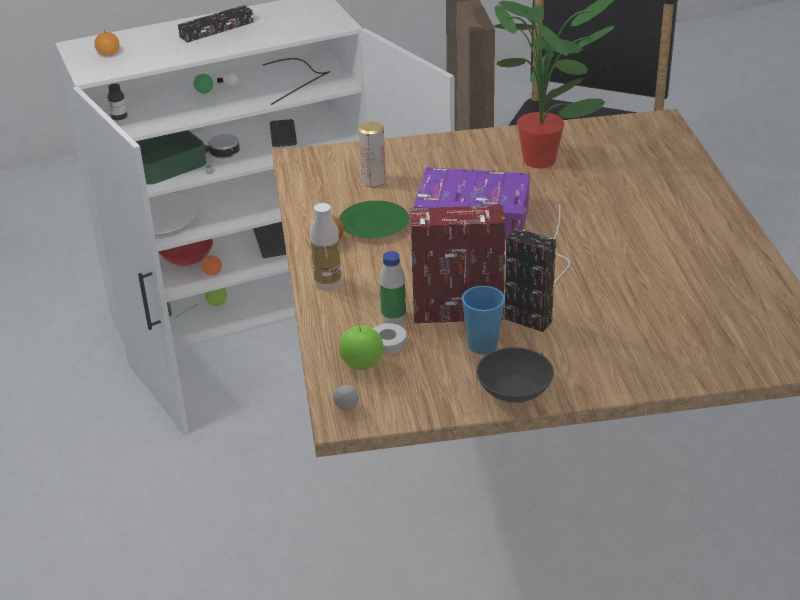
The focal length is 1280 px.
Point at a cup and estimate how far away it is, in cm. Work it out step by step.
Location: (483, 318)
Opposite edges: (483, 286), (483, 354)
Apparent size = 354 − 286 = 68 px
True size ≈ 11.9 cm
Distance from the camera = focal length × true size ÷ apparent size = 1280 × 11.9 ÷ 68 = 224.0 cm
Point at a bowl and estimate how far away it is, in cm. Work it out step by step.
Location: (515, 374)
Opposite edges: (477, 375), (553, 375)
Apparent size = 553 − 477 = 76 px
True size ≈ 12.8 cm
Distance from the camera = focal length × true size ÷ apparent size = 1280 × 12.8 ÷ 76 = 215.6 cm
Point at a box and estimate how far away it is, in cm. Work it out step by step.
Location: (454, 258)
Opposite edges: (412, 265), (504, 262)
Apparent size = √((504 − 412)² + (265 − 262)²) = 92 px
True size ≈ 16.4 cm
Distance from the camera = focal length × true size ÷ apparent size = 1280 × 16.4 ÷ 92 = 228.2 cm
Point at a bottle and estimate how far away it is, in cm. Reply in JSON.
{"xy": [325, 249], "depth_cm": 236.8}
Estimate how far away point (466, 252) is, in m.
2.24
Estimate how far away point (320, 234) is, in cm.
235.2
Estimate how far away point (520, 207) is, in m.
2.52
